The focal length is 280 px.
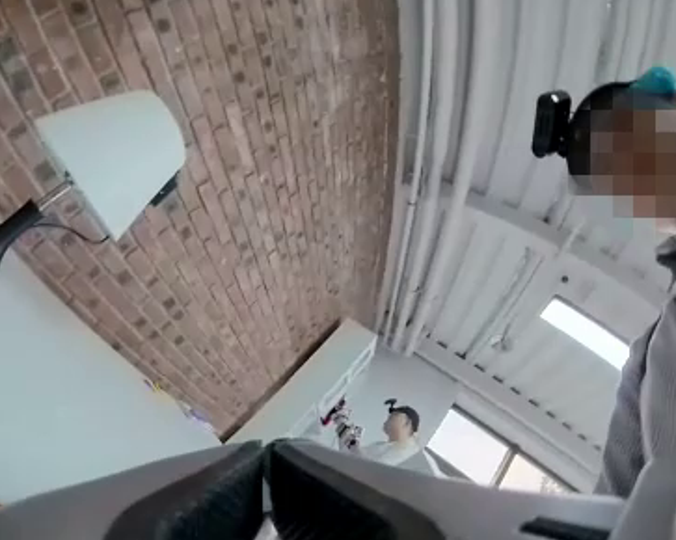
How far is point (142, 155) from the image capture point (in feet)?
1.009

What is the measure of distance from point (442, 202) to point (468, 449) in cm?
278.5

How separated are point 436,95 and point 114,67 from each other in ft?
4.739

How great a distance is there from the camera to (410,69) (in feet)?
4.716

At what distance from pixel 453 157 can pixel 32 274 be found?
2277mm

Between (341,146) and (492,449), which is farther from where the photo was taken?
(492,449)

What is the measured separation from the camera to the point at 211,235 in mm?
883

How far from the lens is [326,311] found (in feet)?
6.335

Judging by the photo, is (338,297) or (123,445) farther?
(338,297)

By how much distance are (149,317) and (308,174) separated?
2.763 ft

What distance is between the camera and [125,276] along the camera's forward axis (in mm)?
665

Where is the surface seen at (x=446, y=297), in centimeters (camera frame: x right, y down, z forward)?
(108.3, 25.4, 285.5)

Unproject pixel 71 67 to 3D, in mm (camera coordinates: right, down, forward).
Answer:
(-518, -458, 367)

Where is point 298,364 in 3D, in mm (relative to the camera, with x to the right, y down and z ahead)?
(-266, 678, 1957)

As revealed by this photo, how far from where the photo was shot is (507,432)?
115.95 inches

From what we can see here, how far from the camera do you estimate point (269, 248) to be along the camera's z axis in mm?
1160

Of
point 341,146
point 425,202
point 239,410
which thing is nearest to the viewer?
point 341,146

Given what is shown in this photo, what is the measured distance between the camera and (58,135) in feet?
0.705

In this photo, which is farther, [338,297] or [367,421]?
[367,421]

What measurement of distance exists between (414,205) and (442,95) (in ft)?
2.436

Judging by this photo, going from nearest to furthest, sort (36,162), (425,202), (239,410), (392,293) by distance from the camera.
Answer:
(36,162)
(239,410)
(425,202)
(392,293)

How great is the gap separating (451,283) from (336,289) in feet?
4.472

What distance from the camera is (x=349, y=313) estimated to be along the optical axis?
229.0cm
